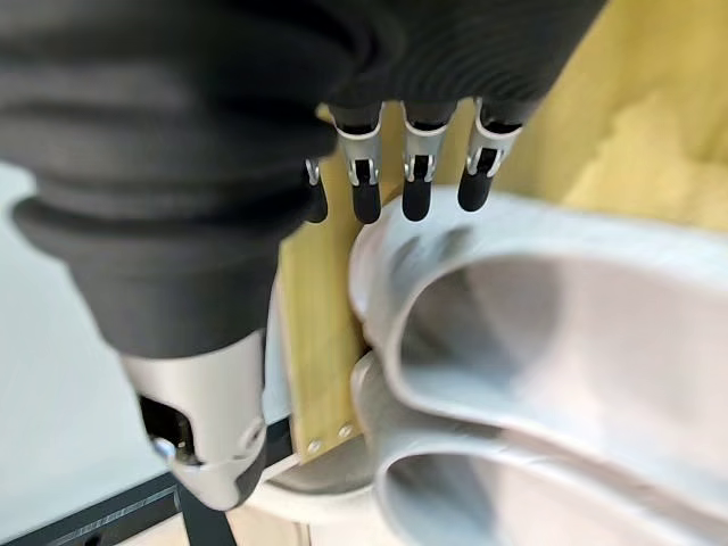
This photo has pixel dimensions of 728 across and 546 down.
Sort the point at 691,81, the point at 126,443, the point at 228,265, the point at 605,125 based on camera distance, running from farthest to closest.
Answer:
the point at 126,443 > the point at 605,125 > the point at 691,81 > the point at 228,265

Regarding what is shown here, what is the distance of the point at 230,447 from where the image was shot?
0.231 feet

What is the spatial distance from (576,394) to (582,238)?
83mm

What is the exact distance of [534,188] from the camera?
0.171 metres

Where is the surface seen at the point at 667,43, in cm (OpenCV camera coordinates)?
(15.3, -11.7, 16.5)

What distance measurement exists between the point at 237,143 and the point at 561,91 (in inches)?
5.76

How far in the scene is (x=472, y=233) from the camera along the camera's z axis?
19.3 centimetres

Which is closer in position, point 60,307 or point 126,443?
point 60,307

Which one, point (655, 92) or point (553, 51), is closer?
point (553, 51)

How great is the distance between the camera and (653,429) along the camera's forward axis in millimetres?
154

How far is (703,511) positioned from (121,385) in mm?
291

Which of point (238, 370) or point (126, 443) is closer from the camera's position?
point (238, 370)

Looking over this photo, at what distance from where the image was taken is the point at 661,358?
6.01 inches

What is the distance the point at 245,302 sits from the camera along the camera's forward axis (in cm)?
6.0

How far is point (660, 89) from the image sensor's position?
0.123m

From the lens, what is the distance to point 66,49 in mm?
34

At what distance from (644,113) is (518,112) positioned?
2.68 inches

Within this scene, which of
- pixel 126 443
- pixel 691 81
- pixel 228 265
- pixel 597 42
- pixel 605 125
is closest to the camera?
pixel 228 265

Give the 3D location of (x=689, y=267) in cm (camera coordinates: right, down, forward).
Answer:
(14.2, -0.9, 14.6)

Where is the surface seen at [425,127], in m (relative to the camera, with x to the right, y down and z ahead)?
(0.030, -0.061, 0.135)

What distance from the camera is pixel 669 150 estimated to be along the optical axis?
0.127m

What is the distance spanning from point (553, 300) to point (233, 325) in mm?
185

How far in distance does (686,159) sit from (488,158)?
6.6cm
